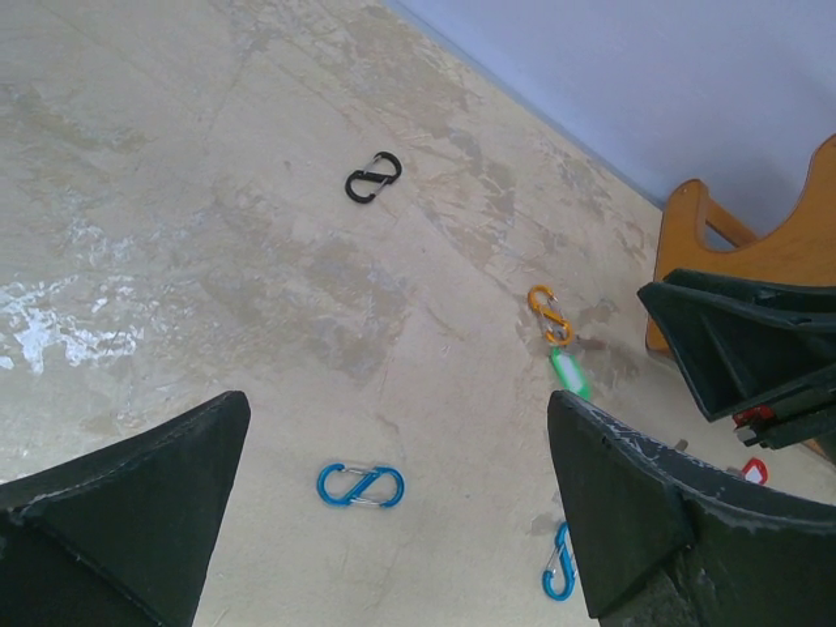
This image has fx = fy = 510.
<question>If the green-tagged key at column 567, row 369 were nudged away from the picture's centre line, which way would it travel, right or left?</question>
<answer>right</answer>
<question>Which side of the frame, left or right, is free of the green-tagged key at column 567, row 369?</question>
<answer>left</answer>
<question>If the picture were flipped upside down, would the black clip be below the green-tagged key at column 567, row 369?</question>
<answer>yes</answer>
